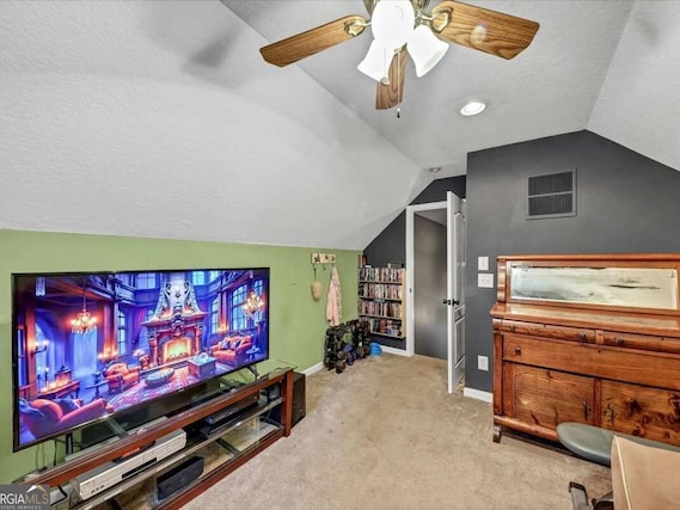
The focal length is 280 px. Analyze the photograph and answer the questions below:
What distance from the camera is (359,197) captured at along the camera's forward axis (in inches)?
115

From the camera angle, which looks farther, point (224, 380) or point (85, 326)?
point (224, 380)

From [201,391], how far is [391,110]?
234 centimetres

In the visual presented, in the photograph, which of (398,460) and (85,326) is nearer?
(85,326)

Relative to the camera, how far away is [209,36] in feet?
4.02

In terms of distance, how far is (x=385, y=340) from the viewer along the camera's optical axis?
154 inches

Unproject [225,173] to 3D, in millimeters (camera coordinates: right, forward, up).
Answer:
(-721, 1826, 519)

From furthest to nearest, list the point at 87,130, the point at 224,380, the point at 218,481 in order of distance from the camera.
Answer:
the point at 224,380
the point at 218,481
the point at 87,130

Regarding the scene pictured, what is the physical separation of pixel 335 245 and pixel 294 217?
1.00 metres

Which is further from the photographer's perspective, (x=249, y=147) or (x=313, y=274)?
(x=313, y=274)

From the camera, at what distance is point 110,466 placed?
1337mm

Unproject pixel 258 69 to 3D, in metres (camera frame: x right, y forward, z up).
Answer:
(-0.40, 1.43, 0.93)

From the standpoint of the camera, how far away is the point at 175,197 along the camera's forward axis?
178cm

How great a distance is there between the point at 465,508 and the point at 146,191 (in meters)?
2.45

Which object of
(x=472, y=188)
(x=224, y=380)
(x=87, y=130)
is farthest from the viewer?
(x=472, y=188)

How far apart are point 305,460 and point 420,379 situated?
62.6 inches

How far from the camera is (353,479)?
64.9 inches

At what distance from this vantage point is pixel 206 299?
187 cm

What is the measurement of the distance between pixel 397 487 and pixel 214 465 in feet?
3.68

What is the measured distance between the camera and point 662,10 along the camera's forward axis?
3.12 feet

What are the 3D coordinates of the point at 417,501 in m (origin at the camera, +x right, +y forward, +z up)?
(0.43, 1.48, -1.33)

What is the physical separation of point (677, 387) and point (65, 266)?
133 inches

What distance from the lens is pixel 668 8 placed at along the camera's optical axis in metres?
0.94
